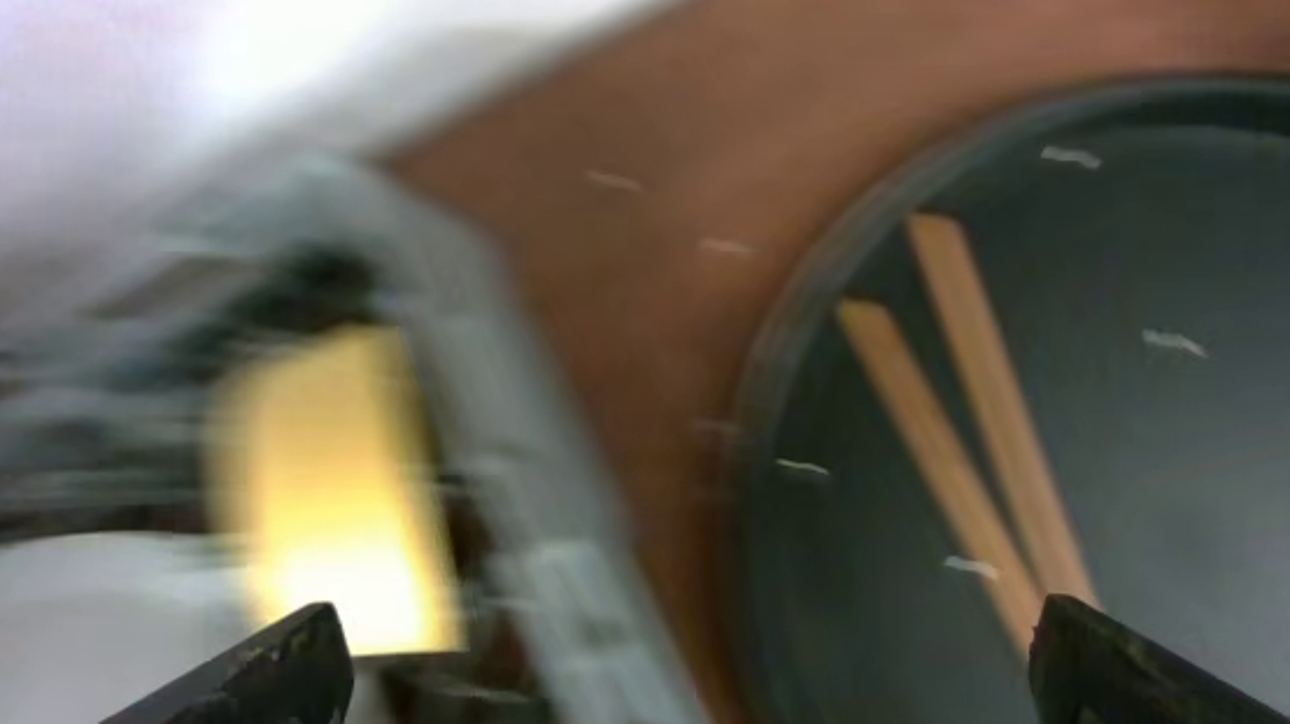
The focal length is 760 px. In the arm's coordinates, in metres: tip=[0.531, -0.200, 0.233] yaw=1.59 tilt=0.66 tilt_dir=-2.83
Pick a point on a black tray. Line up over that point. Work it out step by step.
Black tray: at (1239, 441)
Going straight down, the gripper lands at: (812, 548)
Gap right in the image ≈ 0.165 m
Gap up in the image ≈ 0.044 m
Image right, in the arm's axes = (cos(yaw), sin(yaw)) = (cos(1.59), sin(1.59)) = (-0.019, 1.000)
Image up, in the arm's axes = (-sin(yaw), cos(yaw)) = (-1.000, -0.019)
Move = gap right × image right + gap up × image up = 0.165 × (-0.019, 1.000) + 0.044 × (-1.000, -0.019) = (-0.047, 0.164) m
New position = tip + move = (0.531, -0.200) + (-0.047, 0.164) = (0.484, -0.036) m
Distance to move = √((-0.047)² + 0.164²) = 0.171 m
Lined up to begin with (within 0.02 m)? 0.171 ≥ 0.02, so no
